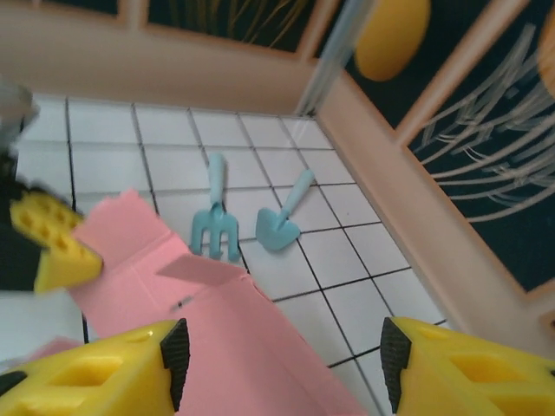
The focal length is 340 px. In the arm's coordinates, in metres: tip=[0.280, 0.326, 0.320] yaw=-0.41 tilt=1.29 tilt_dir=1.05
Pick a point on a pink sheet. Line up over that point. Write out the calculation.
Pink sheet: pixel (217, 346)
Spot straight below the gripper: below the picture
Offset right in the picture ≈ 0.005 m
Offset up in the picture ≈ 0.064 m
Picture right, in the arm's axes = (cos(yaw), sin(yaw)) = (cos(-0.41), sin(-0.41)) = (0.917, -0.399)
Picture up, in the arm's axes = (-sin(yaw), cos(yaw)) = (0.399, 0.917)
Move = offset right × picture right + offset up × picture up = 0.005 × (0.917, -0.399) + 0.064 × (0.399, 0.917) = (0.030, 0.057) m
Goal = tip + move = (0.280, 0.326) + (0.030, 0.057) = (0.310, 0.383) m
Length of the move = √(0.030² + 0.057²) = 0.064 m
Lined up before moving (within 0.02 m)? 0.064 ≥ 0.02, so no
